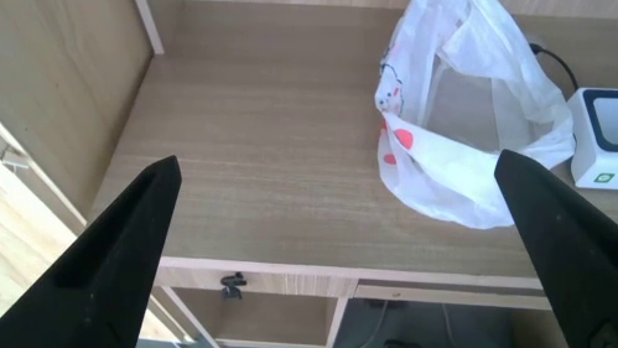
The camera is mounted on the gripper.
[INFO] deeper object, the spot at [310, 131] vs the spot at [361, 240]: The spot at [310, 131].
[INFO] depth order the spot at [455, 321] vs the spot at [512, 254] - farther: The spot at [455, 321].
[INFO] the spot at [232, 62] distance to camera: 61.0cm.
